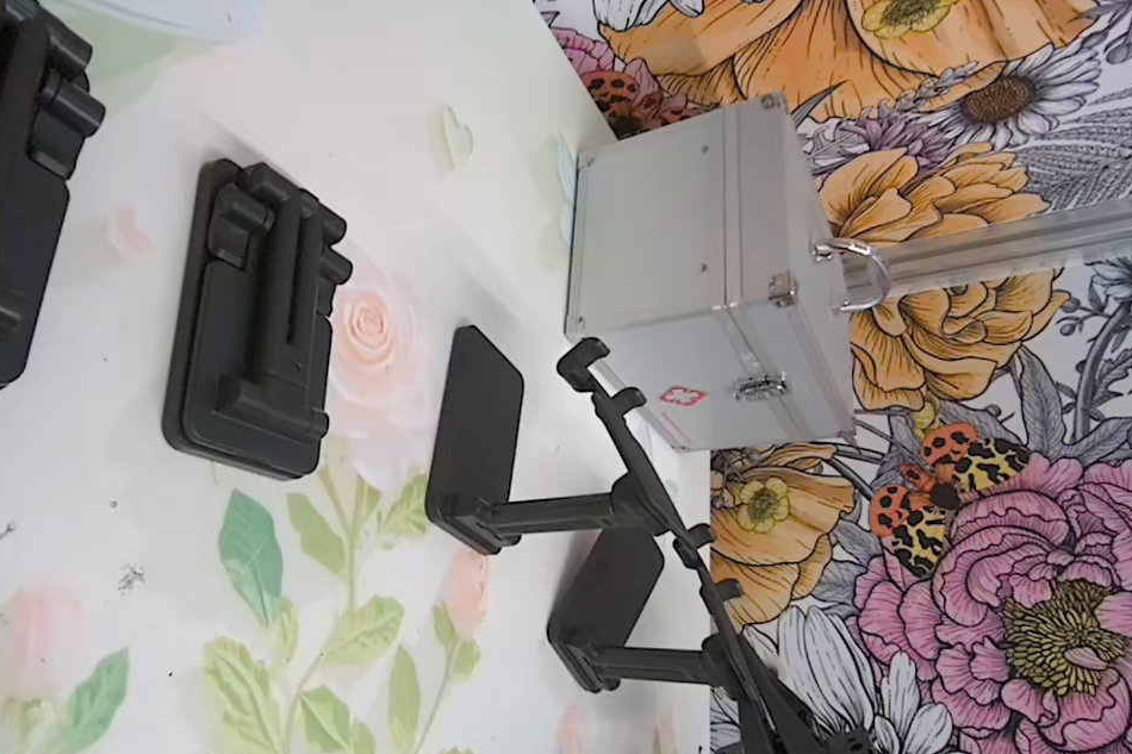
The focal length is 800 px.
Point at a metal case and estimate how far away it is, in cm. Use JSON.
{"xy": [719, 286], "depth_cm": 54.4}
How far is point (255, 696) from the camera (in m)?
0.323
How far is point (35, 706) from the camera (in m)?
0.250
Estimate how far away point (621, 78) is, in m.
0.692
